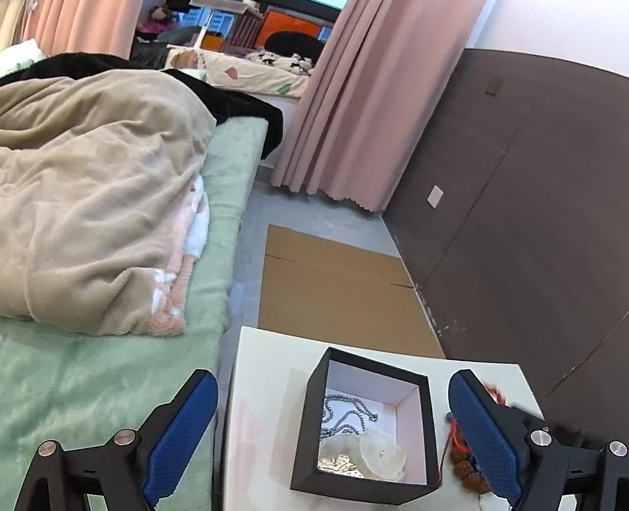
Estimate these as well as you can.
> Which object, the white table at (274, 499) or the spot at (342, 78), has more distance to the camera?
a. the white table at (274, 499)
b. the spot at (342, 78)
b.
